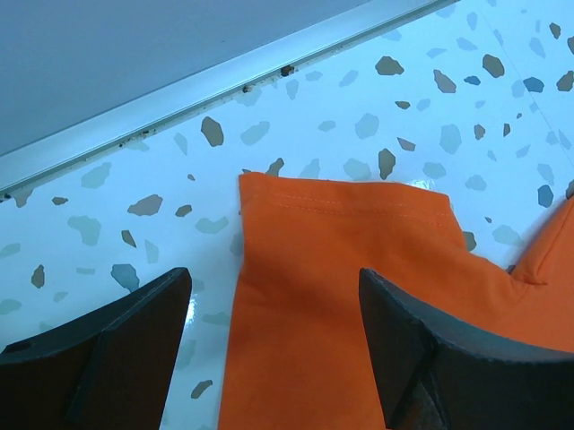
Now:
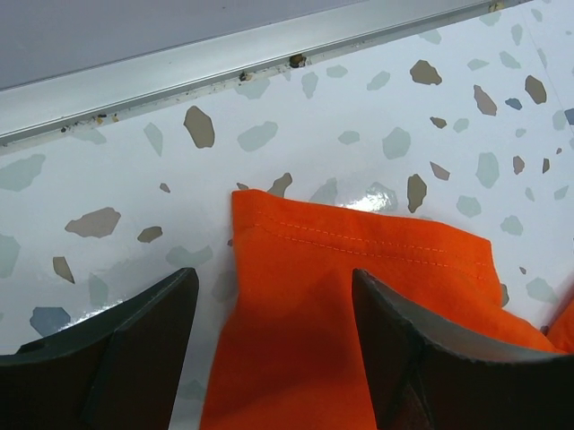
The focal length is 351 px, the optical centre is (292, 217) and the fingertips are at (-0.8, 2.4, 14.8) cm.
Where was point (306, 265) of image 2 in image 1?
[295, 223]
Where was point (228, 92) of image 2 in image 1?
[231, 103]
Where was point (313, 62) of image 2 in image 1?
[300, 69]
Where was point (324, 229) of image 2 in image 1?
[309, 197]
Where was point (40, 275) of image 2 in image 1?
[114, 243]
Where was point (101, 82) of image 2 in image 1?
[143, 109]
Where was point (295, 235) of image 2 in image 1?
[287, 203]
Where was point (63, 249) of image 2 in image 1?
[127, 225]
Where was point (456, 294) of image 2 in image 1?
[416, 237]
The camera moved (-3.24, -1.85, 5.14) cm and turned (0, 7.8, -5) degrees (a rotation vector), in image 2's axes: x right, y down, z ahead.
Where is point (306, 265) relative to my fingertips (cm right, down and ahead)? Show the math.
In image 1: (295, 223)
Lens distortion: small
Without the rotation = (295, 223) rotated by (0, -7.8, 5) degrees = (246, 221)
Disparity in x = 246 − 306 = -60 px
Pixels from centre = 246 − 292 = -46 px
Depth = (focal length × move right − pixels from centre × move ahead) / disparity = (351 × (-3.24) − (-46) × 5.14) / (-60) = (-1137.24 − (-236.44)) / (-60) = -900.8 / (-60) = 15.0 cm
Right of the camera = (x − centre x) × depth / focal length = (306 − 292) × 15.0 / 351 = 0.6 cm
Down from the camera = (y − centre y) × depth / focal length = (265 − 217) × 15.0 / 351 = 2.1 cm
From the fingertips = (right, down, depth) − fingertips = (0.6, 2.1, 15.0) − (-0.8, 2.4, 14.8) = (1.4, -0.3, 0.2) cm
Between the fingers? yes
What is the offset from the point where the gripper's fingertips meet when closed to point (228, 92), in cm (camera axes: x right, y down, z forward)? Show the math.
In image 1: (231, 103)
Lens distortion: small
Without the rotation = (231, 103) rotated by (0, -7.8, 5) degrees = (191, 92)
Disparity in x = 191 − 228 = -37 px
Pixels from centre = 191 − 292 = -101 px
Depth = (focal length × move right − pixels from centre × move ahead) / disparity = (351 × (-3.24) − (-101) × 5.14) / (-37) = (-1137.24 − (-519.14)) / (-37) = -618.1 / (-37) = 16.7 cm
Right of the camera = (x − centre x) × depth / focal length = (228 − 292) × 16.7 / 351 = -3.0 cm
Down from the camera = (y − centre y) × depth / focal length = (92 − 217) × 16.7 / 351 = -5.9 cm
From the fingertips = (right, down, depth) − fingertips = (-3.0, -5.9, 16.7) − (-0.8, 2.4, 14.8) = (-2.2, -8.3, 1.9) cm
Between the fingers? no
